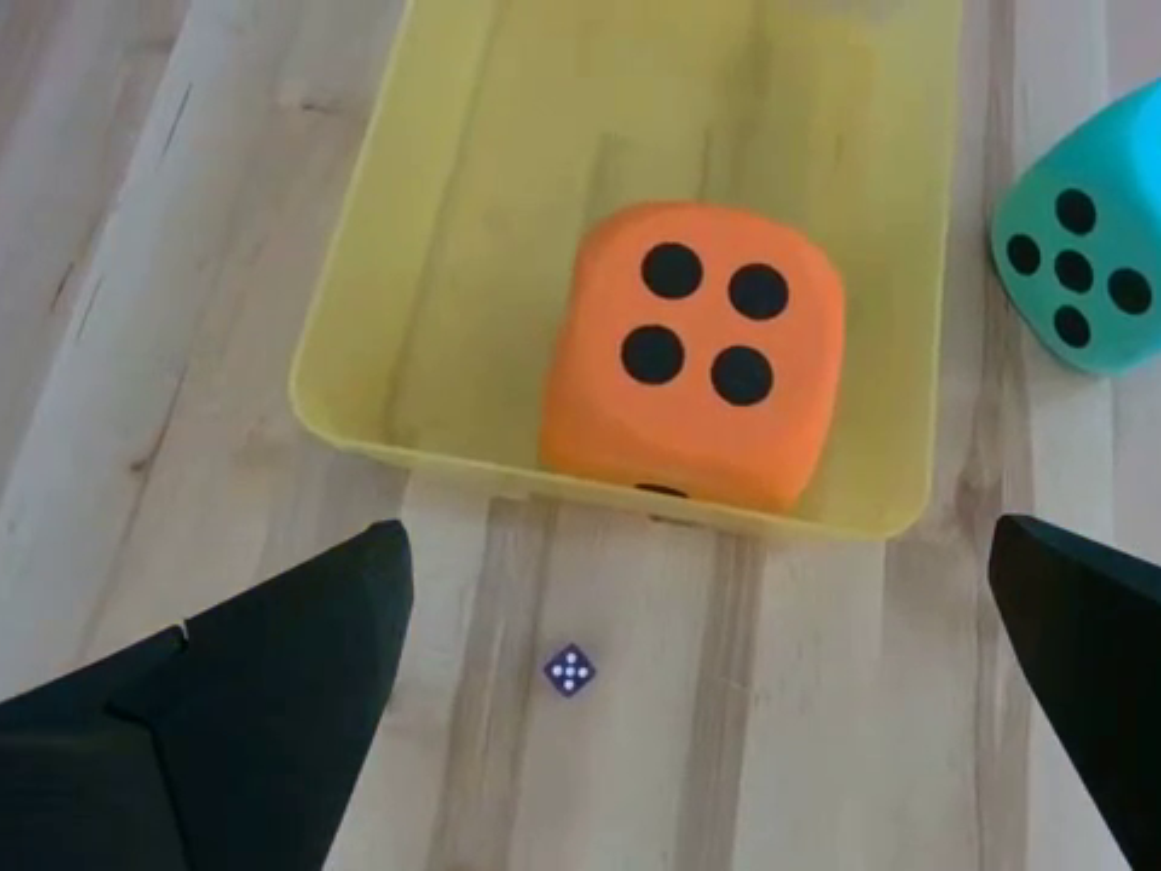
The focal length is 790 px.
breadth of the orange die at (697, 342): 7.7 centimetres
distance camera to the shallow translucent yellow plastic tray at (569, 110): 32.8 centimetres
the orange die at (697, 342) range from camera: 21.8 centimetres
the tiny purple die at (569, 668) observed depth: 26.8 centimetres
